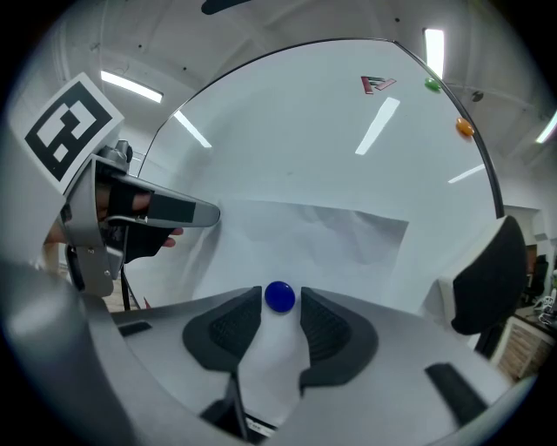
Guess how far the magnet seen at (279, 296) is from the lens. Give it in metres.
0.113 metres.
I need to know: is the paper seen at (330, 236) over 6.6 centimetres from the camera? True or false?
True.
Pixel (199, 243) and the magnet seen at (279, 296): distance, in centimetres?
13.7 centimetres.
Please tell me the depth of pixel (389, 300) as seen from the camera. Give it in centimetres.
8.2 centimetres.
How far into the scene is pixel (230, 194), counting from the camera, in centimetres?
16.5 centimetres.
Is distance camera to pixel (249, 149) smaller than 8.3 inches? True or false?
True.
